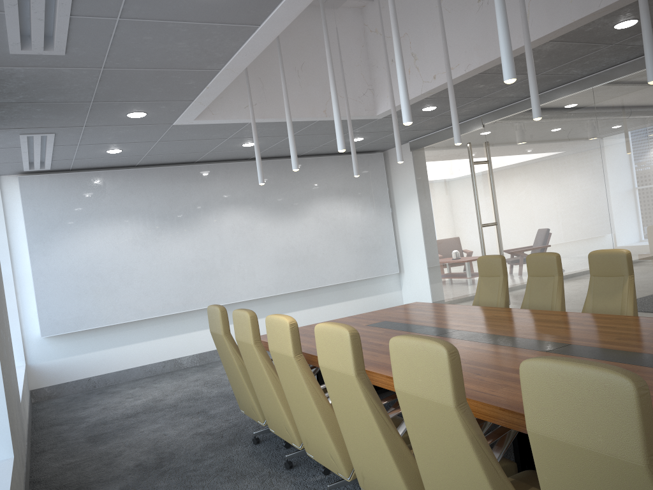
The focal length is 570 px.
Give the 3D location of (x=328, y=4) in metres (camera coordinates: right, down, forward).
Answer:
(0.03, -3.12, 7.35)

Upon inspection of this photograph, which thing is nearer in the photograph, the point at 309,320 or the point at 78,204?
the point at 78,204

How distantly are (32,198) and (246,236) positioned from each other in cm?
345

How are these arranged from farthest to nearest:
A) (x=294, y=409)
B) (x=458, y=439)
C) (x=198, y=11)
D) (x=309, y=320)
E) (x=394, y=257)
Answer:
1. (x=394, y=257)
2. (x=309, y=320)
3. (x=294, y=409)
4. (x=198, y=11)
5. (x=458, y=439)

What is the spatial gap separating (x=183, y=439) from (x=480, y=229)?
5669 mm

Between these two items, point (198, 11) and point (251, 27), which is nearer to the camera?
point (198, 11)

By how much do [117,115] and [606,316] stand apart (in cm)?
523

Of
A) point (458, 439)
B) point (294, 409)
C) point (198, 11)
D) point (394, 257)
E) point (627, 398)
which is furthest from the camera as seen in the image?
point (394, 257)

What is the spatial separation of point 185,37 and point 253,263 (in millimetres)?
6248

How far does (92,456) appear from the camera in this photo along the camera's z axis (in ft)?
19.0

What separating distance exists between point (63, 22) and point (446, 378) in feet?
10.6

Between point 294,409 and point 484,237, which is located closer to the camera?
point 294,409

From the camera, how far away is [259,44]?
4508 millimetres

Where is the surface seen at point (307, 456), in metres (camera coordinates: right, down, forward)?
(-0.17, 1.87, 5.00)

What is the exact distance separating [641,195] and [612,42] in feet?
6.64

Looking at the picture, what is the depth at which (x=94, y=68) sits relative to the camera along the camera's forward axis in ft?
15.0

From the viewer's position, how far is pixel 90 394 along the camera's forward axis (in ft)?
28.4

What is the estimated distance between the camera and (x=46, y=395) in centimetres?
872

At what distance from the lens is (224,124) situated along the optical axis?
7216 mm

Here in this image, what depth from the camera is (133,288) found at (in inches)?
362

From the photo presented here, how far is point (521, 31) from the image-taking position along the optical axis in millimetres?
5537

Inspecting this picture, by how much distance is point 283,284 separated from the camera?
409 inches

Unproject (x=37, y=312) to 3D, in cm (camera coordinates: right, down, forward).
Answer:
(-437, 103, 854)
